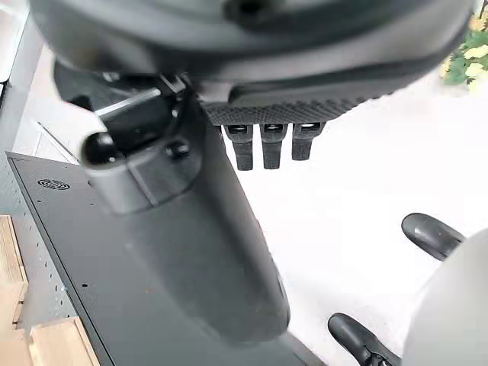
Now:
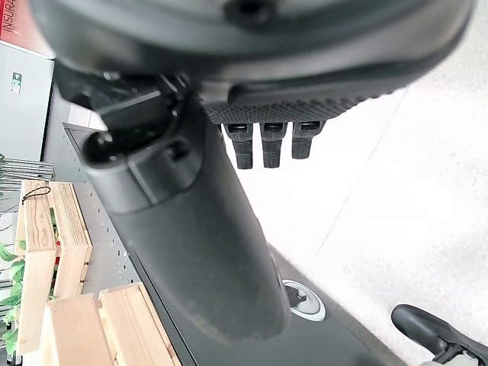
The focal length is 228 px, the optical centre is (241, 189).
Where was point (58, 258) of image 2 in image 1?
out of view
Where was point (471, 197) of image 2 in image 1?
[375, 222]
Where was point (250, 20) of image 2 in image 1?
on the gripper
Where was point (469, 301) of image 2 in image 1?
[383, 311]
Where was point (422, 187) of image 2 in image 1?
[339, 214]
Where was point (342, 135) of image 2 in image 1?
[278, 170]
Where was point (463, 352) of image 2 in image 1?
[383, 362]
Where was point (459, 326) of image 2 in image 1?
[378, 335]
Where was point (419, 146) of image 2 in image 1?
[335, 180]
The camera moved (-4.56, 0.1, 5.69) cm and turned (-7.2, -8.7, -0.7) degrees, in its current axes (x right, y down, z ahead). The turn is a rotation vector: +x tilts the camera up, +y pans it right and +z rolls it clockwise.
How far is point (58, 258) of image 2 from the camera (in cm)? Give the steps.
In image 1: out of view, so can't triangulate
Depth ≈ 59.4 cm
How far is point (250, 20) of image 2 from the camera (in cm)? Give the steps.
In image 1: it moves with the camera, so can't triangulate
Depth ≈ 4.2 cm
